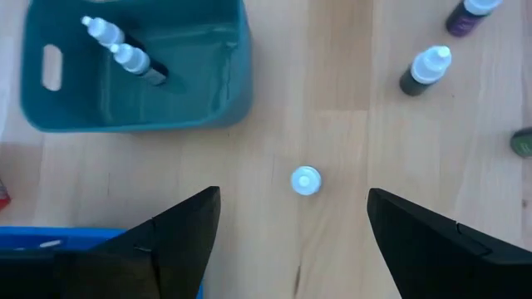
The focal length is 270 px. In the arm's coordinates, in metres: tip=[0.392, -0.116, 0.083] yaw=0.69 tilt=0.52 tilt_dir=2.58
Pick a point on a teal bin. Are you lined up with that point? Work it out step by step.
Teal bin: at (191, 32)
Spot straight below the gripper: (301, 196)
Error right in the image ~ -0.090 m
Error up in the image ~ 0.133 m
Image right, in the arm's axes = (cos(yaw), sin(yaw)) = (cos(0.69), sin(0.69)) = (0.771, 0.637)
Image up, in the arm's axes = (-sin(yaw), cos(yaw)) = (-0.637, 0.771)
Move = error right * image right + error up * image up = -0.090 * (0.771, 0.637) + 0.133 * (-0.637, 0.771) = (-0.154, 0.045) m
Goal = tip + move = (0.392, -0.116) + (-0.154, 0.045) = (0.238, -0.071) m
Distance to move = sqrt((-0.154)**2 + 0.045**2) = 0.160 m
Lined up (within 0.02 m)? 0.160 >= 0.02, so no
